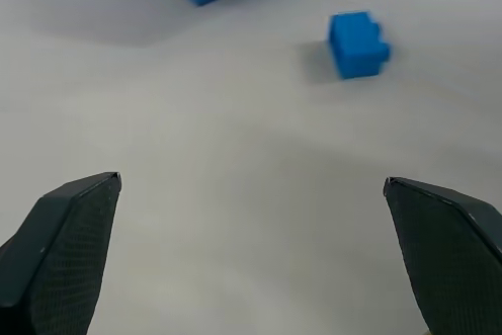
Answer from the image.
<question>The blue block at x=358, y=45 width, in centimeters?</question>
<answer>2.4 cm</answer>
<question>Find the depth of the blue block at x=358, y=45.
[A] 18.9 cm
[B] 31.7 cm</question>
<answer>[A]</answer>
